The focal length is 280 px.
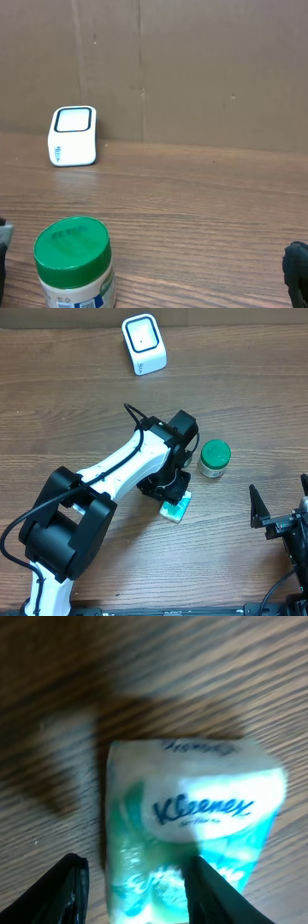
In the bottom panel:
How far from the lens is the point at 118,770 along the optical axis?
0.268ft

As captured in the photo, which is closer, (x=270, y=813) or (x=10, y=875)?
(x=270, y=813)

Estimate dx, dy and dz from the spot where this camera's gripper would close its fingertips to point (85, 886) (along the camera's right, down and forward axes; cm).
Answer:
(-1.7, 0.7, 0.1)

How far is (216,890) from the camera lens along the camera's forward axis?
2.74 inches

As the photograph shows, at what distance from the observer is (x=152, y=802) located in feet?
0.259

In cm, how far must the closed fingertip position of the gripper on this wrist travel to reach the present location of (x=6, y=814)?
4.9

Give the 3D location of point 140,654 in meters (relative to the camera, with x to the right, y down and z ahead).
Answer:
(-0.004, -0.033, 0.079)

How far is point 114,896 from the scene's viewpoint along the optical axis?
0.100m

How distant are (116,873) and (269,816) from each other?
0.053 m

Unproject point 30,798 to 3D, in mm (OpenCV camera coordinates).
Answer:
(-44, 10, 95)

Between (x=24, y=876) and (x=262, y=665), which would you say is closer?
(x=262, y=665)

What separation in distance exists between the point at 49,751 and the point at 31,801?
0.86 inches

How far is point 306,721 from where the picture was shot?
107 millimetres

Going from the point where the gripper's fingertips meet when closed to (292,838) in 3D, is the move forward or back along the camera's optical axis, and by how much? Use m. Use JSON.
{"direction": "forward", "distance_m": 0.052}

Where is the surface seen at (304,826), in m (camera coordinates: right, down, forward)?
(0.075, 0.028, 0.144)

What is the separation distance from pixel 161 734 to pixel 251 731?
34mm

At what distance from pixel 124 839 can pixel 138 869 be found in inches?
0.52

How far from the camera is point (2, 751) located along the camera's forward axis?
0.084m

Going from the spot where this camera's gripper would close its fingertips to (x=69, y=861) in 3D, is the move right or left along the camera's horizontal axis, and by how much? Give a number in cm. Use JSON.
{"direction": "left", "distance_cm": 1.8}

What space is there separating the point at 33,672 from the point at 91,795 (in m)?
0.046

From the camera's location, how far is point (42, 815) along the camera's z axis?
10.1 cm

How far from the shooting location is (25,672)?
74 millimetres

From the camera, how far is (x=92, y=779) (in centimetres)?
9.8

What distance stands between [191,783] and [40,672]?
0.052 metres

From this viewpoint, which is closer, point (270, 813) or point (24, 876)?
point (270, 813)
